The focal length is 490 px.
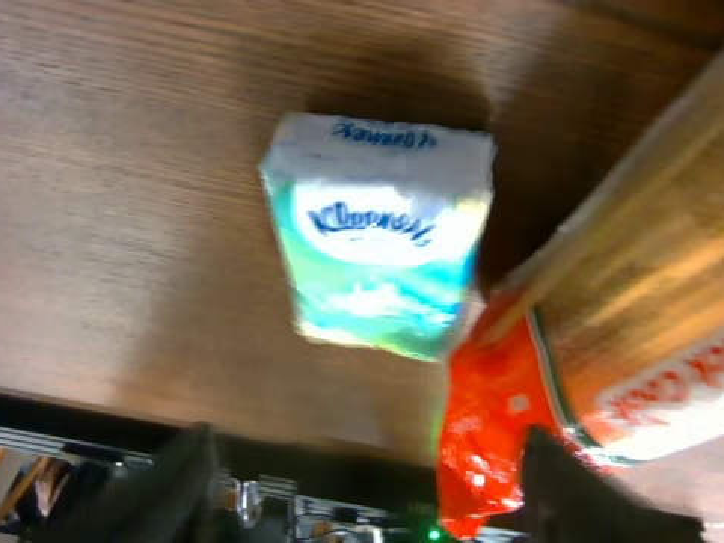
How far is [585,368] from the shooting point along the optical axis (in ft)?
0.360

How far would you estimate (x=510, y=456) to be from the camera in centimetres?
13.4

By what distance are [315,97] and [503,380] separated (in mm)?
90

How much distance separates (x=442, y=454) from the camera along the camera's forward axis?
15.2 cm

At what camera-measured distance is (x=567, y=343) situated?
0.378 ft

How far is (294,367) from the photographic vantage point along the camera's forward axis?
0.807ft

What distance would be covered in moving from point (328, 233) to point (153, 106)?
6.3cm

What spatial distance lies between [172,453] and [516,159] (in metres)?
0.107

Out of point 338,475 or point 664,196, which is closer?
point 664,196

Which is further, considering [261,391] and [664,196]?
[261,391]

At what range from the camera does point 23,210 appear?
17.7 centimetres

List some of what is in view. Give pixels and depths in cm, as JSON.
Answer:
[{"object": "small green Kleenex tissue pack", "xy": [377, 234], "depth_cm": 11.7}, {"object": "orange packet", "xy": [670, 332], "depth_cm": 9.5}]

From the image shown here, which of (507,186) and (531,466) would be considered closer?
(531,466)

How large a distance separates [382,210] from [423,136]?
0.076ft

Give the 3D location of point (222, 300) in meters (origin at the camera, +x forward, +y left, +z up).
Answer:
(0.206, 0.059, -0.012)

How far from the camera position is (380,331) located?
148 mm

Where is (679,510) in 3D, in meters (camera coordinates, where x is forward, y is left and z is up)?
(0.346, -0.228, -0.171)

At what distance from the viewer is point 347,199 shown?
0.113 m
